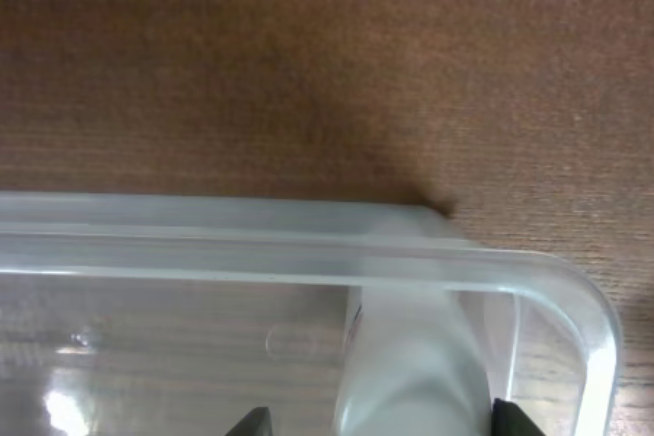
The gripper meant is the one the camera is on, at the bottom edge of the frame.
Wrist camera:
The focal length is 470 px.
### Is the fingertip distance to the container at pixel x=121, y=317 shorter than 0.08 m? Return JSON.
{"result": false}

